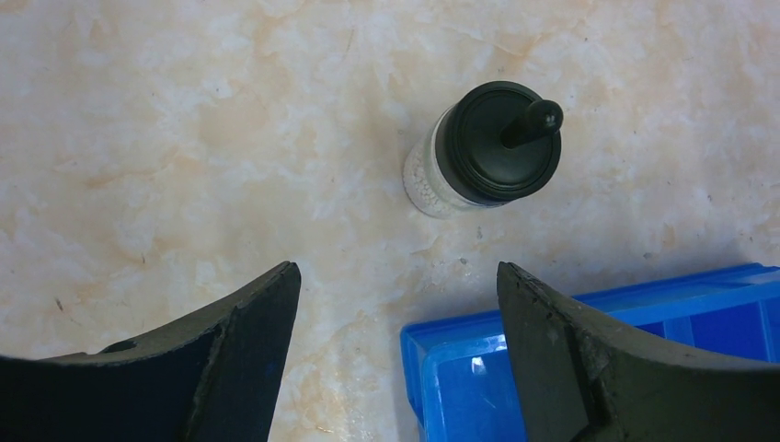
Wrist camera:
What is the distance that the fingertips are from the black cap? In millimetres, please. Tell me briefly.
Measured at the fingertips, my distance to the black cap is 95 millimetres.

